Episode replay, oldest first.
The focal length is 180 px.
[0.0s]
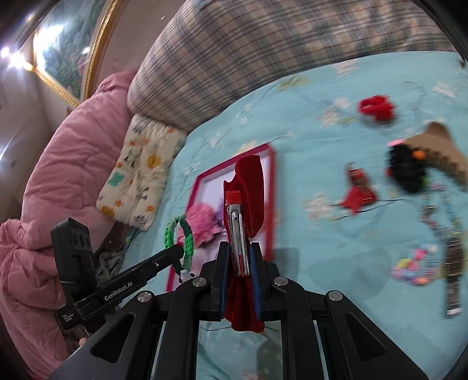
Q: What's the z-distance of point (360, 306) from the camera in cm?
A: 13.0 cm
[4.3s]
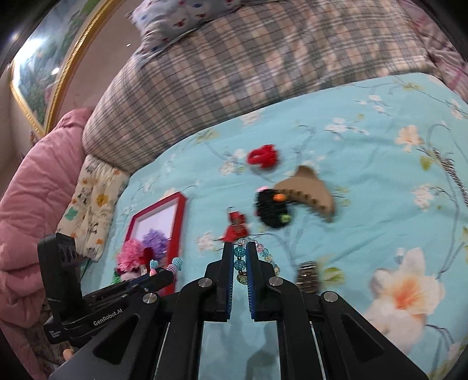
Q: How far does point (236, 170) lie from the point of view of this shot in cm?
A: 39.7 cm
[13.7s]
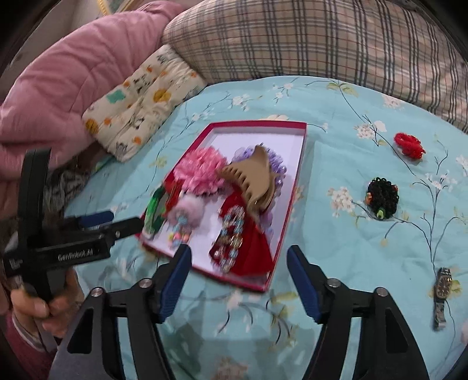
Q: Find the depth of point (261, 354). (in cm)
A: 13.1 cm
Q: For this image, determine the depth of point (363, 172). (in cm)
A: 23.7 cm
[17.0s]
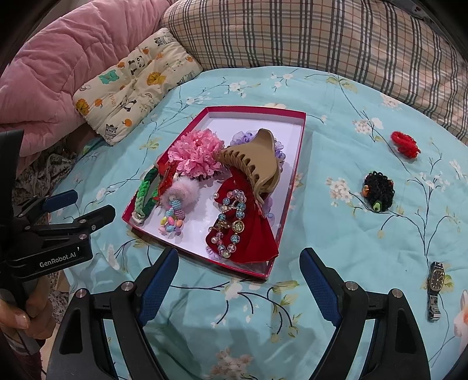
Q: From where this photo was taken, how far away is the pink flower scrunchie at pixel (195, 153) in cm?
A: 24.0 cm
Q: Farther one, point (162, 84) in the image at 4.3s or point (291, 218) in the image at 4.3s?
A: Point (162, 84) in the image at 4.3s
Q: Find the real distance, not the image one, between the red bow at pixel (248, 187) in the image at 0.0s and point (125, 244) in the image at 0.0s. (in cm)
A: 72.7 cm
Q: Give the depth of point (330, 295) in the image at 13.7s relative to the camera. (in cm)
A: 6.6 cm
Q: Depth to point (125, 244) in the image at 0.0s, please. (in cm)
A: 63.7 cm
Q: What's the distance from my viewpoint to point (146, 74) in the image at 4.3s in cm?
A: 38.2 cm
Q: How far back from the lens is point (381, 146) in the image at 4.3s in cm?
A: 20.6 cm
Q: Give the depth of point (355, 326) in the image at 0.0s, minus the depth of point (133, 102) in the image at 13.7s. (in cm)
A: -42.9 cm
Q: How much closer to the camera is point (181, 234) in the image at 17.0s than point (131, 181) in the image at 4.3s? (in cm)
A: 44.7 cm
